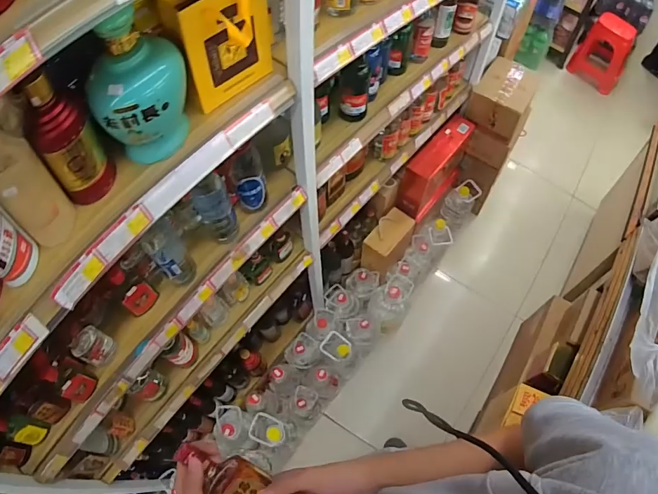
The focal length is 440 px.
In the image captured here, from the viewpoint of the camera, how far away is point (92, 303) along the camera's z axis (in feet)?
2.268

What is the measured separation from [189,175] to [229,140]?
0.261 ft

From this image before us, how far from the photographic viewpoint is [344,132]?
0.998 m

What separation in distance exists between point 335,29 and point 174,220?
1.530 feet

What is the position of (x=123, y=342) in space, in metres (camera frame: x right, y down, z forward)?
(-0.403, 0.192, 0.760)

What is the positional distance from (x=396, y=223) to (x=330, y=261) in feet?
0.910

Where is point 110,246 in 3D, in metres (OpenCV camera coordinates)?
(-0.297, 0.008, 0.536)

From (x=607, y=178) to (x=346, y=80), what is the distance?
1.829 meters

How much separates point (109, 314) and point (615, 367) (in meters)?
1.118

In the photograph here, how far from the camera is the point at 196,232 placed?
2.830ft

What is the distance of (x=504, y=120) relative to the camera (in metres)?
1.476

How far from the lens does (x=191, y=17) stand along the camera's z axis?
0.483 metres

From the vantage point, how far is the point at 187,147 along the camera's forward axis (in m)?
0.591

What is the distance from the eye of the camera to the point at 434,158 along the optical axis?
4.828ft

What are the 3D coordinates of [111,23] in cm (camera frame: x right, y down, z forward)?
(-26.1, -23.6, 40.1)

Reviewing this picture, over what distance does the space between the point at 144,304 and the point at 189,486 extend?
0.456 metres

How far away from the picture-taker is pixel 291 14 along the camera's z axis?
542mm

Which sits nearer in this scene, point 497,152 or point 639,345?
point 639,345

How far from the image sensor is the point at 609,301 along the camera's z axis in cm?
100.1
